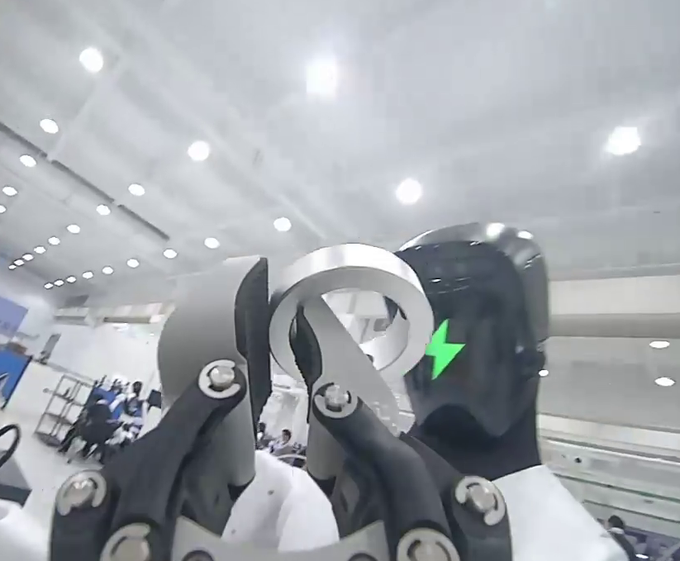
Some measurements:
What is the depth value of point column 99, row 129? 4.90 m
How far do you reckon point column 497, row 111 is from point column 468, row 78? 0.41 m
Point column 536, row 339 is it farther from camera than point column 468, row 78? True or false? False
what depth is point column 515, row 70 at 3.40 m
